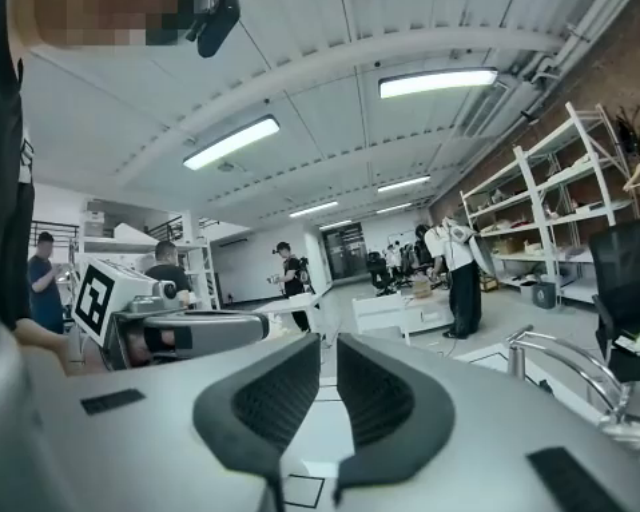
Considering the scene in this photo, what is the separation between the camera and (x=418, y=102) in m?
1.96

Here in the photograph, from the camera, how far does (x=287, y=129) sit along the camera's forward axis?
7.194 feet

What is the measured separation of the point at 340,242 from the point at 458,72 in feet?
13.66

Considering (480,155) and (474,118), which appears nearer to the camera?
(474,118)

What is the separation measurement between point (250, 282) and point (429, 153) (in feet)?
16.57

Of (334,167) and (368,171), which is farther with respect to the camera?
(368,171)

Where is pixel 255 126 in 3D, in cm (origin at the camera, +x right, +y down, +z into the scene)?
(-60.1, -116.8, 158.2)

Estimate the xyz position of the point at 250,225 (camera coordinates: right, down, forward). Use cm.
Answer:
(-164.8, -70.9, 460.5)

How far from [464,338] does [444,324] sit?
39.2 cm

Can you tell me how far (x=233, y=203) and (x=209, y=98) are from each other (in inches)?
100.83

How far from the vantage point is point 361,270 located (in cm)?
494.8

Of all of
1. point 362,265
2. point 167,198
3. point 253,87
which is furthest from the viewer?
point 362,265

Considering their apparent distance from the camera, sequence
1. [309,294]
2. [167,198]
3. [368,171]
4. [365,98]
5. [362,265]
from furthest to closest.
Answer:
[362,265], [368,171], [167,198], [309,294], [365,98]

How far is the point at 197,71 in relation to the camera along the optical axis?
1114mm

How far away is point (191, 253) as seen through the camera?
3285 millimetres

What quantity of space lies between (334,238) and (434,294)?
9.797 ft

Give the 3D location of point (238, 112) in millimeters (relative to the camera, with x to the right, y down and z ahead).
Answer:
(-872, -1465, 1726)

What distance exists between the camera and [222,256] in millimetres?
5091

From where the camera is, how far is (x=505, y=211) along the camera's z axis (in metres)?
2.81

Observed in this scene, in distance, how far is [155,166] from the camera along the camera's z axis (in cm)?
210.8

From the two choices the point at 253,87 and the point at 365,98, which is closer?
the point at 253,87

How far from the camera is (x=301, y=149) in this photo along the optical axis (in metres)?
2.72

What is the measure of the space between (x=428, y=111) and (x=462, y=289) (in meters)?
2.38
